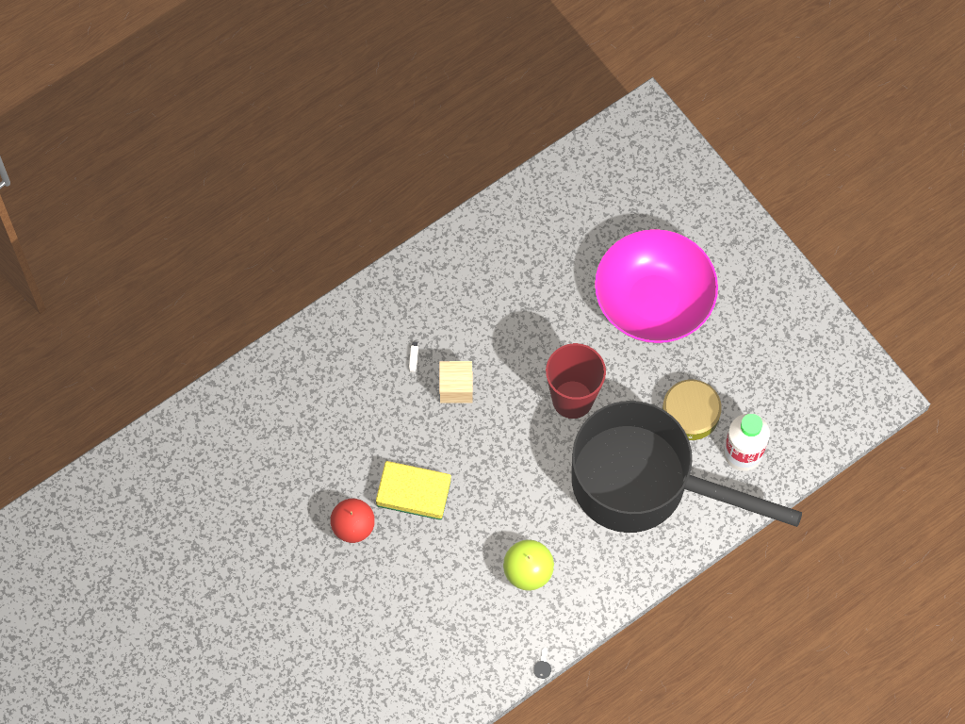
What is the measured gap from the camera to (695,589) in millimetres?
4445

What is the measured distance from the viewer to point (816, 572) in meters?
4.458

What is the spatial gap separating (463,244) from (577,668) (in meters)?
0.936

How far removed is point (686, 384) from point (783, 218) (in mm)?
1090

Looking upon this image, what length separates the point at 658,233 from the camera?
3767mm

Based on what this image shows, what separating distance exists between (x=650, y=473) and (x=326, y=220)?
1231mm

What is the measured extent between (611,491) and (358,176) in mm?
1265

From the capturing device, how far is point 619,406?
11.902 ft

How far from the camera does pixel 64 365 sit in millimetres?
4592

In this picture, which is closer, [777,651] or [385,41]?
[777,651]

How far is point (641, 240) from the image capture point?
3.775 metres

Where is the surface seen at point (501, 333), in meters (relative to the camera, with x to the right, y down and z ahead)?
(0.029, -0.043, 3.758)

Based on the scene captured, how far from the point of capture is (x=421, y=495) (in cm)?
363.7

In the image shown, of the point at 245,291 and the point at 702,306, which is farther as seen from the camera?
the point at 245,291

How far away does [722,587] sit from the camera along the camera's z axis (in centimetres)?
444.7

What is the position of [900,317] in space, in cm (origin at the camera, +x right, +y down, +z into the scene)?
(76.4, -8.2, 463.6)

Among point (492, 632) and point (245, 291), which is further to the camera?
point (245, 291)
